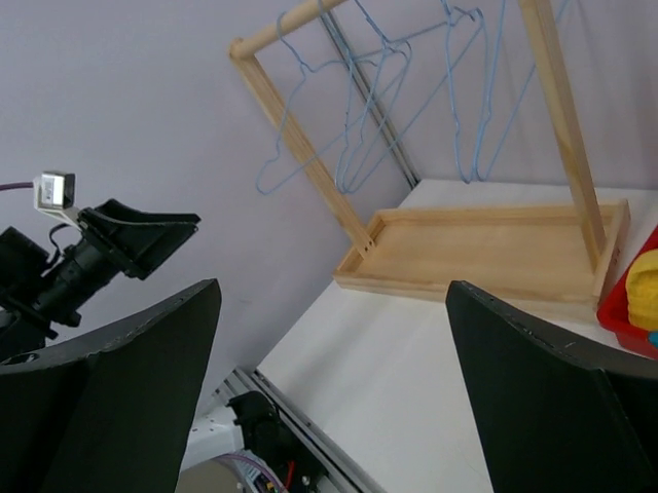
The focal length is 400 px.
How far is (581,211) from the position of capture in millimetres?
594

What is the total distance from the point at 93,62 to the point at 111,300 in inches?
17.45

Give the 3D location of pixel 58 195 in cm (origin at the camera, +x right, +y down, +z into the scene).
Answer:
(-29.7, -4.6, 44.2)

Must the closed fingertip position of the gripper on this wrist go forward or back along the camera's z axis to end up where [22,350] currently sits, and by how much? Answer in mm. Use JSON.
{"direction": "forward", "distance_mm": 307}

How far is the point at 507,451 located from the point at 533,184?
3.022 feet

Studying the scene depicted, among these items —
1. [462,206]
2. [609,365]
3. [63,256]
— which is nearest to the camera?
[609,365]

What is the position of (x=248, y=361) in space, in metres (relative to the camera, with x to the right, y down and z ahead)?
(-0.209, 0.303, 1.012)

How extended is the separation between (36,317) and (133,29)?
0.559 m

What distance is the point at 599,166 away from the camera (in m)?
0.785

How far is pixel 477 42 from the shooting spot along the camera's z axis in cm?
76.6

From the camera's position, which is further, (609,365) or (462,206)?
(462,206)

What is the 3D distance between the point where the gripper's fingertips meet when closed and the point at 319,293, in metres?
0.960

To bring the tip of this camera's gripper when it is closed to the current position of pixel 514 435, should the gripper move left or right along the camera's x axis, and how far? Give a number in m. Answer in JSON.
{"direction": "right", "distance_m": 0.045}

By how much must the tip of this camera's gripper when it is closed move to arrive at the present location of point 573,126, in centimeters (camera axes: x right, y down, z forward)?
(31.2, -16.0, 37.6)

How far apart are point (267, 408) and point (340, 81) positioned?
78.4 centimetres

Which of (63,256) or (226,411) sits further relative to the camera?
(226,411)

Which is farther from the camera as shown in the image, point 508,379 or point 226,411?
point 226,411

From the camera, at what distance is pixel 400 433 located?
0.650m

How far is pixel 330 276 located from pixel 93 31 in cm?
73.7

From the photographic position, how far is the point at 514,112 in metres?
0.816

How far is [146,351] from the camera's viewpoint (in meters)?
0.095

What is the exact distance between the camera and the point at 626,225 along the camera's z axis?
2.244 ft

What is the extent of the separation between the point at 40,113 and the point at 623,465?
868 mm

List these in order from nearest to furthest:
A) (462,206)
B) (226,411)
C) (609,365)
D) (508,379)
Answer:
(609,365) → (508,379) → (226,411) → (462,206)

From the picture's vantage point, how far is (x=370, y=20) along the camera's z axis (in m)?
0.870

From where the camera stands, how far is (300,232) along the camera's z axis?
103.9cm

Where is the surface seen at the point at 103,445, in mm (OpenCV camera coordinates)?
(-45, 40, 78)
